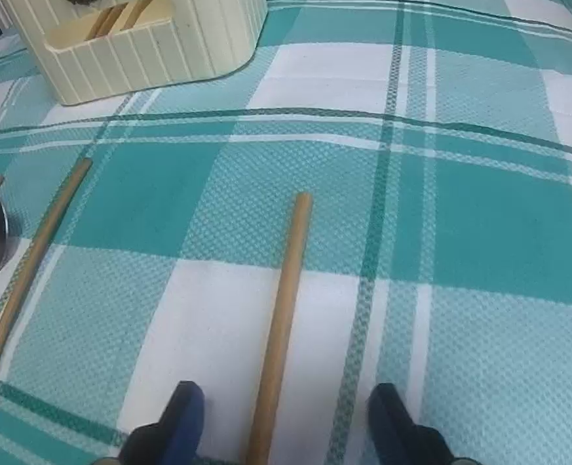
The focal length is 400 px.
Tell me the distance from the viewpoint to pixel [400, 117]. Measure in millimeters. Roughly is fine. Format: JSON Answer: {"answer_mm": 199}
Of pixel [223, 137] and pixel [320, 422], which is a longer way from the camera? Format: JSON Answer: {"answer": "pixel [223, 137]"}
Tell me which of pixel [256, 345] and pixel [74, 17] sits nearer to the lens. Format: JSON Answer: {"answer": "pixel [256, 345]"}
